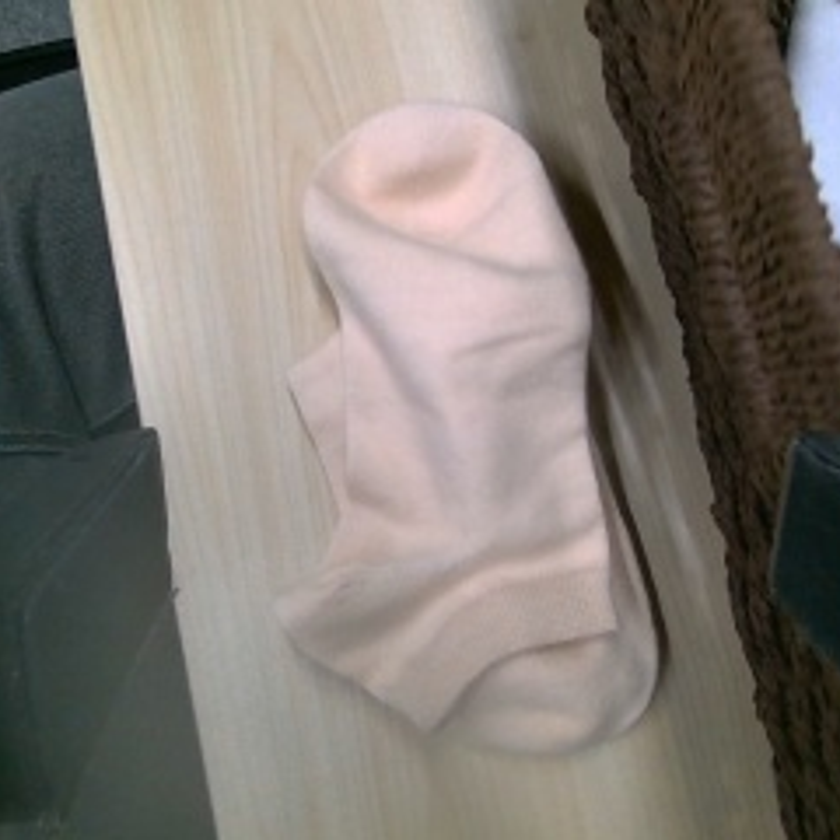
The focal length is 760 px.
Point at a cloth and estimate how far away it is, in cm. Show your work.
Position in the image: (470, 603)
Edges: (367, 124), (489, 742)
Size in the image = √((489 − 367)² + (742 − 124)²) = 630 px
Physical size ≈ 19.2 cm
Distance from the camera = focal length × physical size ÷ size in the image = 760 × 19.2 ÷ 630 = 23.2 cm
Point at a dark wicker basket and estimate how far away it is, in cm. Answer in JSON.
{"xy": [694, 50], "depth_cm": 13.6}
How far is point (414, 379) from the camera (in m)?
0.231
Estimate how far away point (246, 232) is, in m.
0.249
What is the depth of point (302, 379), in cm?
23.6
